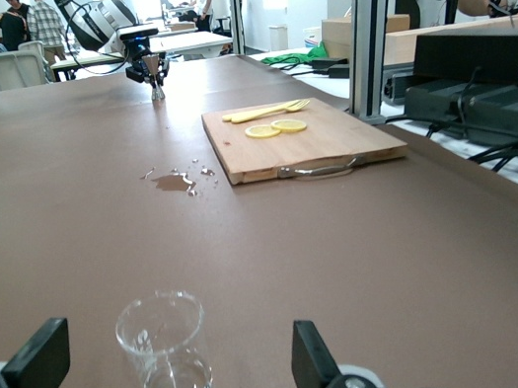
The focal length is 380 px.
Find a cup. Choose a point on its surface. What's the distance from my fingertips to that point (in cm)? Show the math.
Where the fingertips would meet: pixel (184, 328), depth ≈ 16.4 cm
Cup: pixel (160, 335), depth ≈ 26.8 cm
Ahead = object depth - fingertip depth = 26.8 - 16.4 = 10.4 cm
Right of the fingertips ≈ -2.4 cm
Down from the fingertips ≈ 4.3 cm
Straight-line distance = sqrt(ahead^2 + right^2 + down^2) = sqrt(10.4^2 + (-2.4)^2 + 4.3^2) = 11.5 cm
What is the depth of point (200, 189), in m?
0.496
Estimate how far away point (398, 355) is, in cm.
23.5
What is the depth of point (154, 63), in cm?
101.5
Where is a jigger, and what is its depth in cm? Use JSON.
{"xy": [151, 59], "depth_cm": 101.8}
